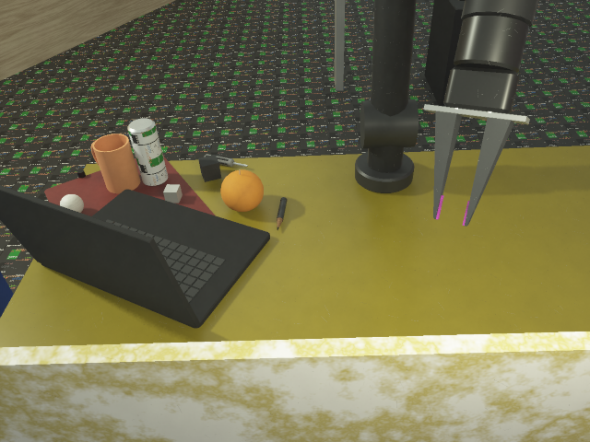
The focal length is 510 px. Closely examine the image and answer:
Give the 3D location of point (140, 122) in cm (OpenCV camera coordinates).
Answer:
(-30.0, -19.1, 99.1)

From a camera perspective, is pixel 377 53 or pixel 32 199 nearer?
pixel 32 199

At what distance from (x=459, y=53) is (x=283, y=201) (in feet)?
1.698

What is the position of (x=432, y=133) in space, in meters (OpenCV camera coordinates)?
(0.748, -0.473, 2.764)

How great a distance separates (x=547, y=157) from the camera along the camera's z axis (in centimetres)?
108.1

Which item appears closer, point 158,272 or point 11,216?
point 158,272

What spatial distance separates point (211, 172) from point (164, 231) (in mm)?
187

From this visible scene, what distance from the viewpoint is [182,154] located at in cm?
271.5

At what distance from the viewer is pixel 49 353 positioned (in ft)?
1.563

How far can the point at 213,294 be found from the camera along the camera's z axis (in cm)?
80.4

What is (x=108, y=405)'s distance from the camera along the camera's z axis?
1.683 feet

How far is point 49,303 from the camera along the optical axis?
0.822 metres

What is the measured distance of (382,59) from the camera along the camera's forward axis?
2.887 ft

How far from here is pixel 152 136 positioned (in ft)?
3.244

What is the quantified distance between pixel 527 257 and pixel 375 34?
18.02 inches

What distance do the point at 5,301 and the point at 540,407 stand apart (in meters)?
1.361
